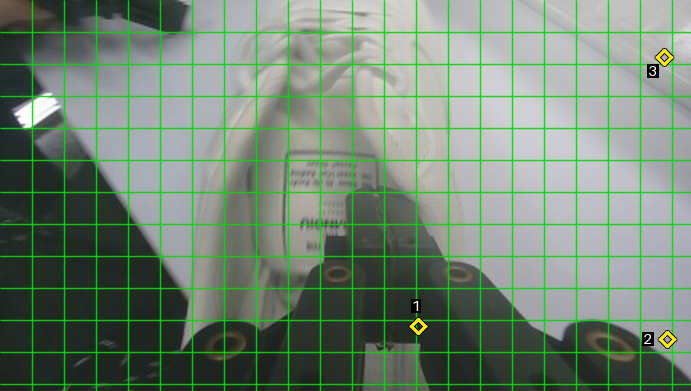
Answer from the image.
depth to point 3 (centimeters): 21.3
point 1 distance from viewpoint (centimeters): 7.7
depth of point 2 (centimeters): 16.2
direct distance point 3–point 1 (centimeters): 25.0
